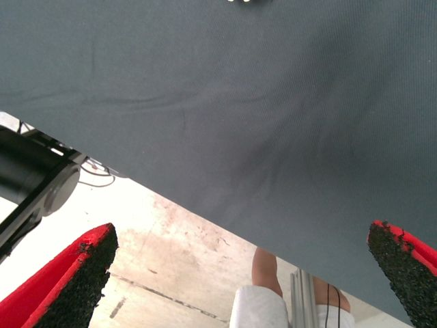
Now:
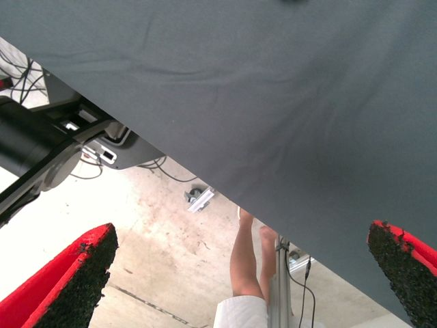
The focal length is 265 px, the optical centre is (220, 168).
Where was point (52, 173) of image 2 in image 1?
[50, 197]
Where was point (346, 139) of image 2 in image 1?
[343, 156]
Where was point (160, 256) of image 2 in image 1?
[182, 255]
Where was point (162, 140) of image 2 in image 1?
[136, 172]
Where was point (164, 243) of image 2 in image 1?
[184, 242]
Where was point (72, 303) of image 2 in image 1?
on the gripper
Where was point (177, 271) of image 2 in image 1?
[200, 268]
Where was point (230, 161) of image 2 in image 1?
[213, 189]
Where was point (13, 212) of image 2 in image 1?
[13, 243]
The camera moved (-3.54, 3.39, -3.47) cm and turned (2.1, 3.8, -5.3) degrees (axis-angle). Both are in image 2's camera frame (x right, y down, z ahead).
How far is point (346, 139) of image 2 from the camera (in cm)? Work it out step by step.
Same point in image 1: (343, 156)
Lens distortion: small
With the camera's turn undone = (343, 156) rotated by (-2.1, -3.8, 5.3) degrees = (322, 176)
Disparity in y = 176 - 139 = 37 px
Pixels from centre = 176 - 168 = 8 px
Depth = (focal length * move down - pixels from centre * move ahead) / disparity = (265 * 3.39 - 8 * (-3.47)) / 37 = (898.35 - (-27.76)) / 37 = 926.11 / 37 = 25.0 cm
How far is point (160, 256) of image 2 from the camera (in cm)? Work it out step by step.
Same point in image 1: (182, 255)
Lens distortion: small
With the camera's turn undone = (182, 255) rotated by (-2.1, -3.8, 5.3) degrees = (155, 262)
Disparity in y = 262 - 256 = 6 px, too small to triangulate
Estimated depth ≈ 199.2 cm
